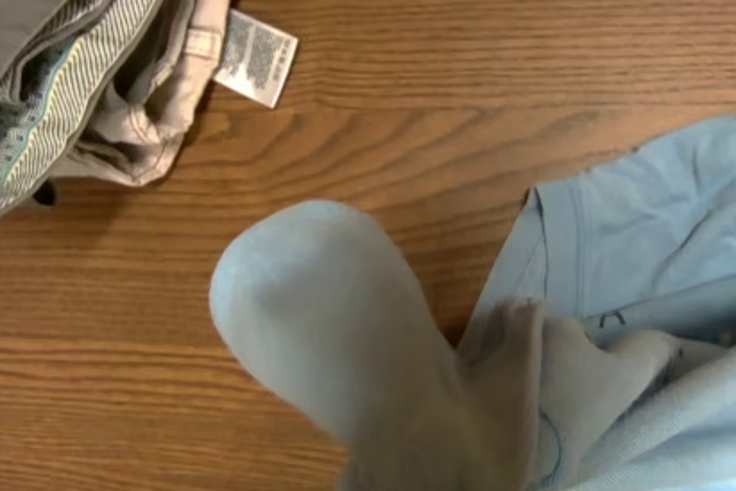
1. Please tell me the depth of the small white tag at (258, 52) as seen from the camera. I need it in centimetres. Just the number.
29.2
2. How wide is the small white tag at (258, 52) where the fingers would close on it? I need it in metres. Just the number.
0.036
